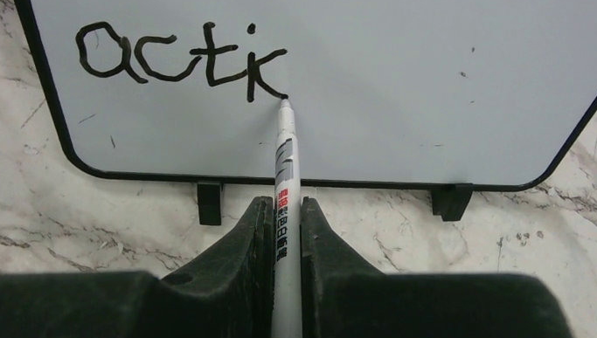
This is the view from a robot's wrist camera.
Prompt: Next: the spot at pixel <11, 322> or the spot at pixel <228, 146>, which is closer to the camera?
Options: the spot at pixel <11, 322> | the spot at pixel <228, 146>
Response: the spot at pixel <11, 322>

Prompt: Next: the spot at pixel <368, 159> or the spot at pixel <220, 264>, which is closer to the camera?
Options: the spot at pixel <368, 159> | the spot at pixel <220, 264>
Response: the spot at pixel <220, 264>

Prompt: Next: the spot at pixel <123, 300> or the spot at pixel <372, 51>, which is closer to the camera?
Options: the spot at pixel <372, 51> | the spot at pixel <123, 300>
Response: the spot at pixel <123, 300>

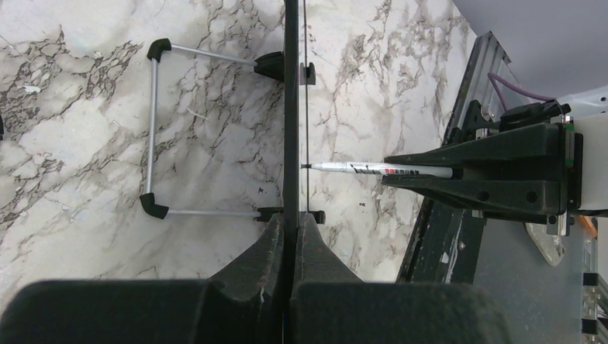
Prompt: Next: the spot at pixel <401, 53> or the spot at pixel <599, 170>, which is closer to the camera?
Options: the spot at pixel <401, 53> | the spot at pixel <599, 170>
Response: the spot at pixel <599, 170>

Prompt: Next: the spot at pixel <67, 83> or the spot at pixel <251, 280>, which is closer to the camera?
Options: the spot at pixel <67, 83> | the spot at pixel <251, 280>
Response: the spot at pixel <251, 280>

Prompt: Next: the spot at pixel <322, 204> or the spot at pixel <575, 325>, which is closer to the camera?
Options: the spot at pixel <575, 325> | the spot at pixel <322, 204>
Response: the spot at pixel <322, 204>

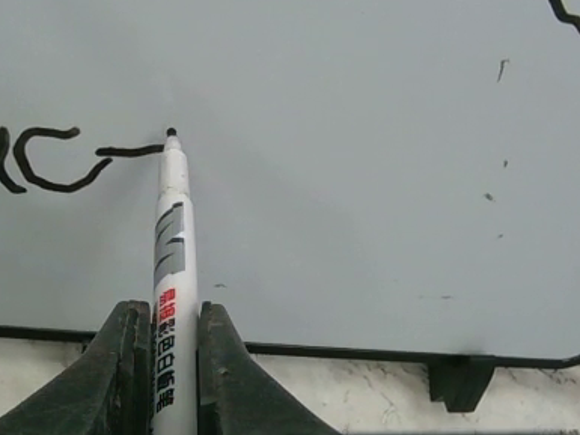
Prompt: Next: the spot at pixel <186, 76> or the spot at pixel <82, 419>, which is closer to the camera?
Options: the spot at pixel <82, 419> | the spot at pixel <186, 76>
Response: the spot at pixel <82, 419>

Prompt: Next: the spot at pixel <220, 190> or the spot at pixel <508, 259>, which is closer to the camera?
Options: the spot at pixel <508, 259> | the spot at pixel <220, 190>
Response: the spot at pixel <220, 190>

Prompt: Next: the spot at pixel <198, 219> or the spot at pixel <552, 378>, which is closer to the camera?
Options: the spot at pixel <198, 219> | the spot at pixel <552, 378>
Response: the spot at pixel <198, 219>

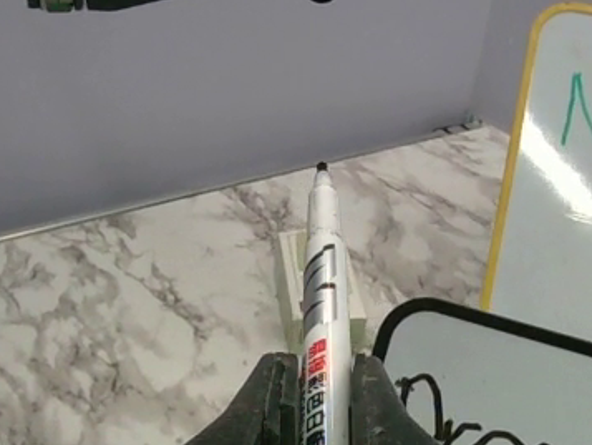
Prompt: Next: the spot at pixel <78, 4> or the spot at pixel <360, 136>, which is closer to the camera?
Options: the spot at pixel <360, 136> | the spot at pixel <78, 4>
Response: the spot at pixel <78, 4>

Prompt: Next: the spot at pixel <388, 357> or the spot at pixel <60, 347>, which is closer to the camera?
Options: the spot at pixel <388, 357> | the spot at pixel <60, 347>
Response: the spot at pixel <388, 357>

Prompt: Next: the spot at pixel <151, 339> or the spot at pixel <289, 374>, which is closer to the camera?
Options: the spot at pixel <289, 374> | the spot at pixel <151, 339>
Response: the spot at pixel <289, 374>

